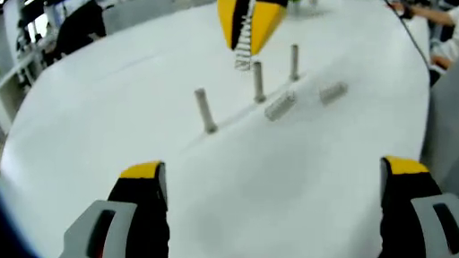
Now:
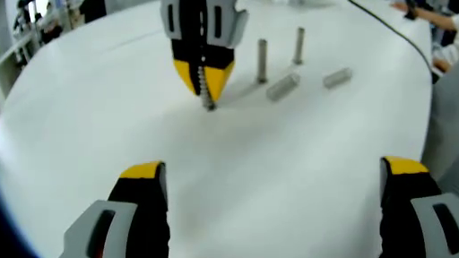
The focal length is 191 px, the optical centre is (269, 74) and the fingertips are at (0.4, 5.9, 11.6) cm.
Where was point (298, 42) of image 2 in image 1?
[293, 59]
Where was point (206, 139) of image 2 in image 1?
[209, 159]
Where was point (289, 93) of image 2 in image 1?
[286, 110]
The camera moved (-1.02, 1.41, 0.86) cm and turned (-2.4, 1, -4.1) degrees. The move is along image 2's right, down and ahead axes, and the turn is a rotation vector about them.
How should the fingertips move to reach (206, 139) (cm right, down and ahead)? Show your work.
Match in image 1: (209, 159)
Lens distortion: too large to triangulate
Depth by eye ≈ 17.2 cm
Right of the camera ≈ -6.2 cm
Down from the camera ≈ 6.4 cm
Offset = (right, down, depth) - fingertips = (-6.2, 6.4, 17.2) - (0.4, 5.9, 11.6) = (-6.6, 0.5, 5.6) cm
Between the fingers? no
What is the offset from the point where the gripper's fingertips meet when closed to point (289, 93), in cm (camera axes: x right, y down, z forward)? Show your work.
Match in image 1: (286, 110)
Lens distortion: small
Corrected for the turn = (286, 110) rotated by (2.4, -1, 4.1) degrees = (280, 103)
Disparity in y = 103 - 93 = 10 px
Pixels from centre = 103 - 74 = 29 px
Depth = (focal length × move down - pixels from centre × move ahead) / disparity = (191 × 1.41 - 29 × 0.86) / 10 = (269.31 - 24.94) / 10 = 244.37 / 10 = 24.4 cm
Right of the camera = (x - centre x) × depth / focal length = (289 - 269) × 24.4 / 191 = 2.6 cm
Down from the camera = (y - centre y) × depth / focal length = (93 - 74) × 24.4 / 191 = 2.4 cm
Offset = (right, down, depth) - fingertips = (2.6, 2.4, 24.4) - (0.4, 5.9, 11.6) = (2.2, -3.5, 12.8) cm
Between the fingers? no
